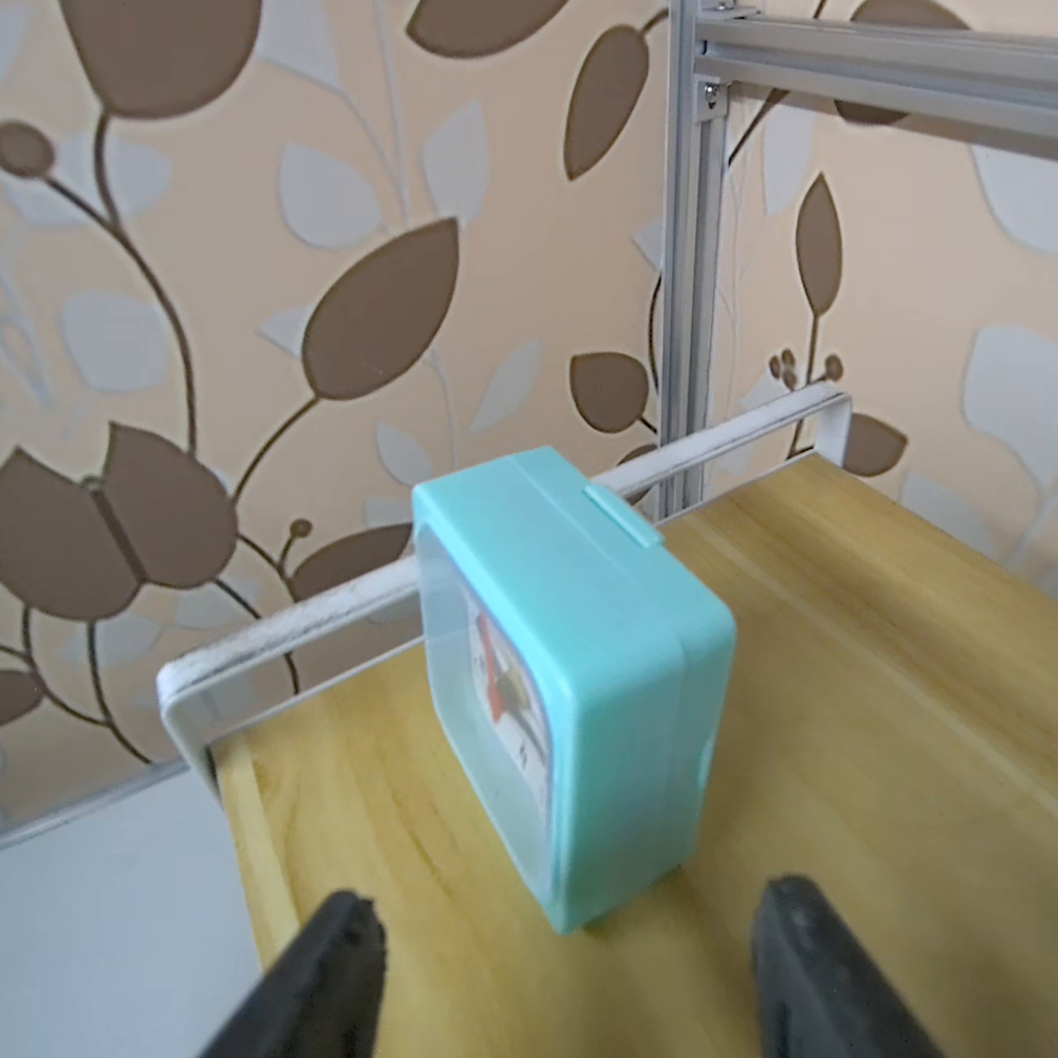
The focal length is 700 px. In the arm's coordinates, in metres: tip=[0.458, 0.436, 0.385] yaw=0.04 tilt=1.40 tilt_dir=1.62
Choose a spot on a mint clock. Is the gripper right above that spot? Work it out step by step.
Mint clock: pixel (580, 697)
Spot straight below the gripper: (577, 1049)
Offset right in the picture: about 0.004 m
Offset up in the picture: about 0.019 m
Picture right, in the arm's axes = (cos(yaw), sin(yaw)) = (cos(0.04), sin(0.04)) = (0.999, 0.040)
Picture up, in the arm's axes = (-sin(yaw), cos(yaw)) = (-0.040, 0.999)
Move = offset right * picture right + offset up * picture up = 0.004 * (0.999, 0.040) + 0.019 * (-0.040, 0.999) = (0.003, 0.019) m
Target = tip + move = (0.458, 0.436) + (0.003, 0.019) = (0.461, 0.455) m
Distance to move = sqrt(0.003^2 + 0.019^2) = 0.019 m
Lined up (within 0.02 m)? 0.019 < 0.02, so yes
